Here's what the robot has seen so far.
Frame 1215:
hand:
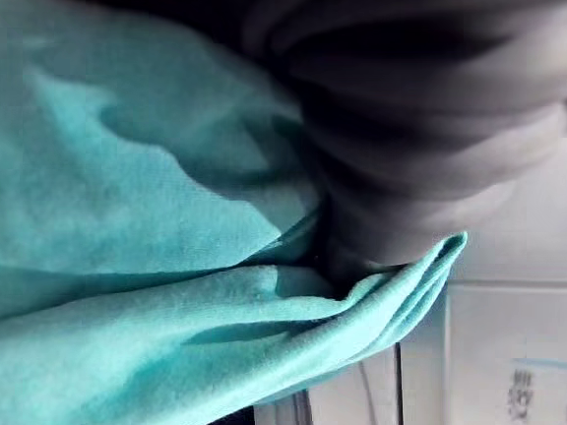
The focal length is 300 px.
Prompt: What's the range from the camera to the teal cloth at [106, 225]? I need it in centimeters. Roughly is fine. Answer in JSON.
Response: {"value_cm": 7}

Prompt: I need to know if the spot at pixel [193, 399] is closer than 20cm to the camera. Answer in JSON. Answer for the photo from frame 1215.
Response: {"value": true}

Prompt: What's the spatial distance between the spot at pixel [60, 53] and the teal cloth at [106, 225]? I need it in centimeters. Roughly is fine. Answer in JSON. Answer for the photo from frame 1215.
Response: {"value_cm": 4}

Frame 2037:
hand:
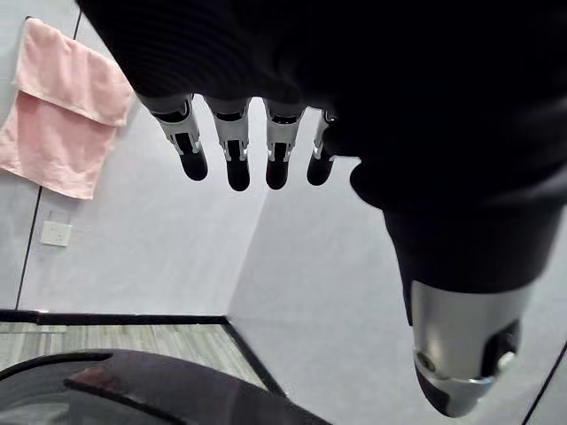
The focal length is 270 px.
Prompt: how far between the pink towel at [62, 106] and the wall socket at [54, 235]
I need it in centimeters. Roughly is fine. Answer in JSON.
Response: {"value_cm": 42}

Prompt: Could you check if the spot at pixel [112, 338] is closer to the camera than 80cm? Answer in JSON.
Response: {"value": false}

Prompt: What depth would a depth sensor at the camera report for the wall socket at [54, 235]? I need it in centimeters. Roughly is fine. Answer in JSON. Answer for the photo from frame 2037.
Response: {"value_cm": 92}

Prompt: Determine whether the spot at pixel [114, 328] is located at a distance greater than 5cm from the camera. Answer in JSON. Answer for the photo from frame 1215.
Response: {"value": true}

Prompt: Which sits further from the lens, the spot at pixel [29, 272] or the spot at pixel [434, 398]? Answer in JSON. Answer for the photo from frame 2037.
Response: {"value": "spot at pixel [29, 272]"}

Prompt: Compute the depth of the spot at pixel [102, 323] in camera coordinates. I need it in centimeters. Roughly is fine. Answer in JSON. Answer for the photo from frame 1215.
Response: {"value_cm": 7}

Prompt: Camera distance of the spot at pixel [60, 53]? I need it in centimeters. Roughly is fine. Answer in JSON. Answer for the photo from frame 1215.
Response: {"value_cm": 7}

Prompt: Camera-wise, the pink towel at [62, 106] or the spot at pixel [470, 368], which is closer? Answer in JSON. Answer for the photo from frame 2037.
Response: {"value": "spot at pixel [470, 368]"}

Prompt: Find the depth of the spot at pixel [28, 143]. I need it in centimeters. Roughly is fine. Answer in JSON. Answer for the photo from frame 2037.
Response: {"value_cm": 81}

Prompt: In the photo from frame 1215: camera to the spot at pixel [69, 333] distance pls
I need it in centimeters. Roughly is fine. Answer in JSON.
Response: {"value_cm": 6}

